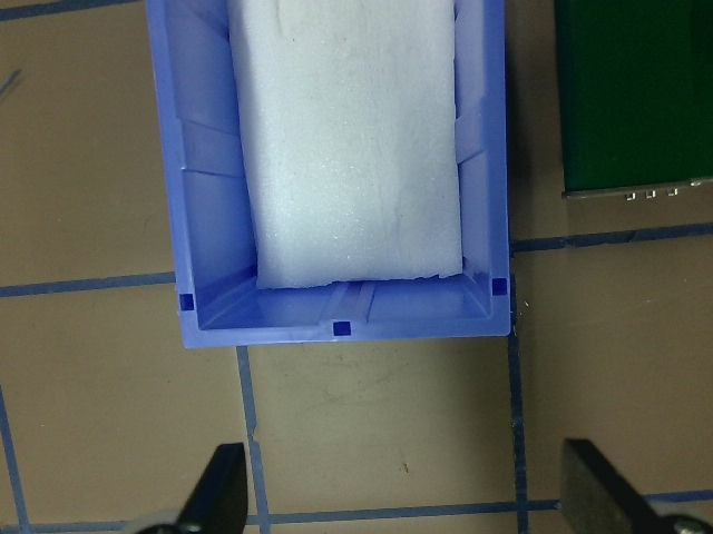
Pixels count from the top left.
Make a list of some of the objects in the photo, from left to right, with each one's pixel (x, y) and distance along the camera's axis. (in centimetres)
blue plastic bin: [221, 304], 35.6 cm
white foam sheet: [347, 107], 39.7 cm
green board: [636, 76], 34.7 cm

